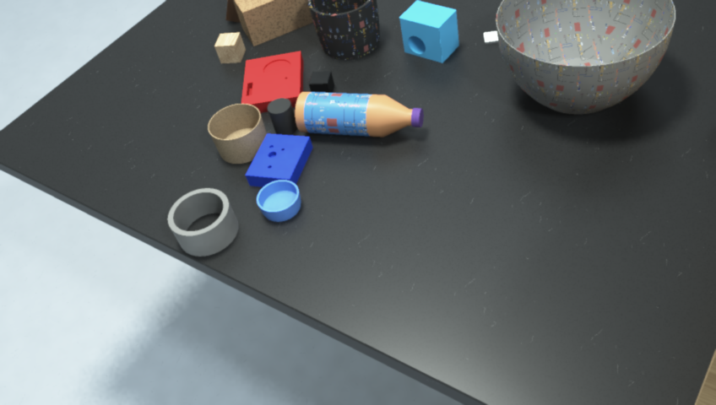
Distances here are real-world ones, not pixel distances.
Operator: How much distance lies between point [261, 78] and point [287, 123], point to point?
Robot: approximately 14.8 cm
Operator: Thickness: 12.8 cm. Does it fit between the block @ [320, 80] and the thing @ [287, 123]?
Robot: no
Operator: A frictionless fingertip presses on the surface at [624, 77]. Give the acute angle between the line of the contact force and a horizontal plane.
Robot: approximately 7°
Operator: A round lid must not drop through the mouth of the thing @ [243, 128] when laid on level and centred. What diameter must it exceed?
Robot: approximately 8.5 cm
